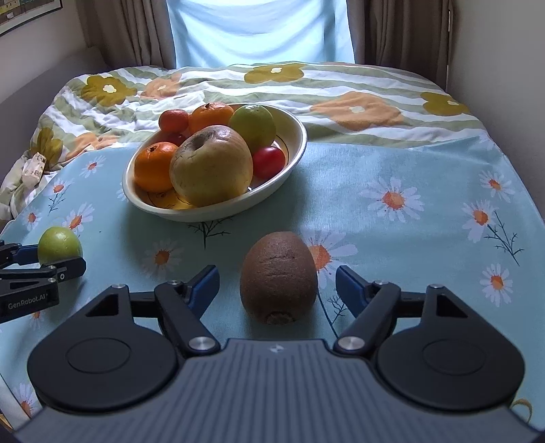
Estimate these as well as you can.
Planning a pinch grasp on the large yellowish apple at (211, 166): how wide is it? Reply in plain English.
Best guess: 6.9 cm.
How wide is the brown kiwi from the gripper's point of view? Reply in plain English.
I'd estimate 3.9 cm.
What is the depth value of the large yellowish apple at (211, 166)? Reply in plain English.
Somewhere near 18.4 cm.
